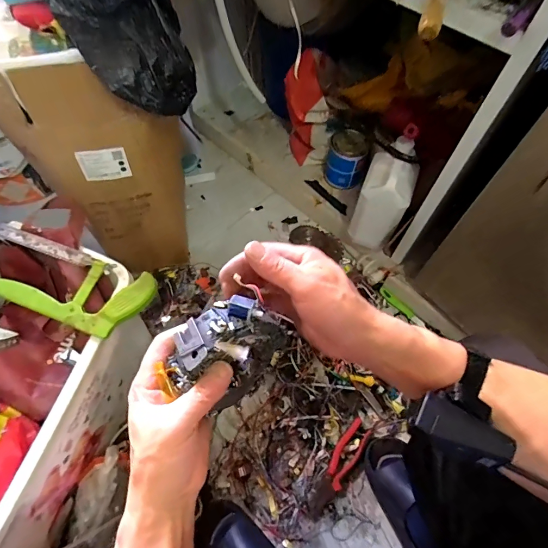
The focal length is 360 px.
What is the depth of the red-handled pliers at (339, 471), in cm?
72.8
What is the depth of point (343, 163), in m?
0.919
